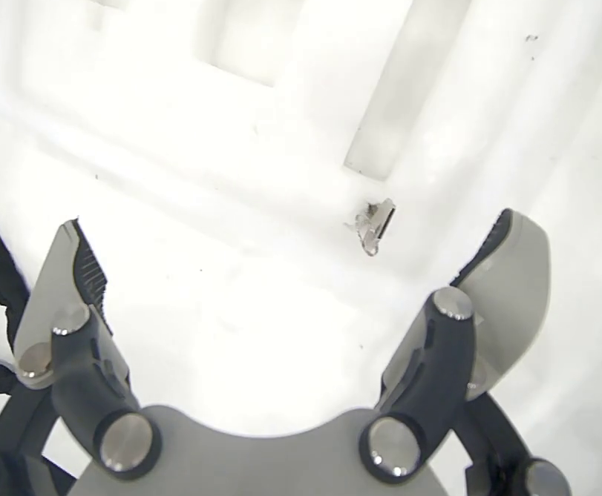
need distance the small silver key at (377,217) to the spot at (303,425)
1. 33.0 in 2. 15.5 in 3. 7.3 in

3

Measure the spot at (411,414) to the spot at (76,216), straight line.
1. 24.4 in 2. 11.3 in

2

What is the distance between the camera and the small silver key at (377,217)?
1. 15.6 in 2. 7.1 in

2

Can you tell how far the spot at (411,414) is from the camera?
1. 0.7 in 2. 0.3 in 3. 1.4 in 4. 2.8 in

4

